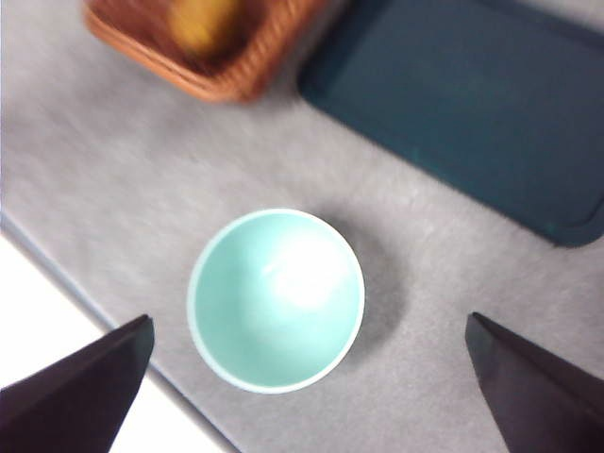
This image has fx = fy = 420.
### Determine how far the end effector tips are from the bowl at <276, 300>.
roughly 21.0 cm

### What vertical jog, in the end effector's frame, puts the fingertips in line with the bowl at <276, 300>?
down by 10.1 cm

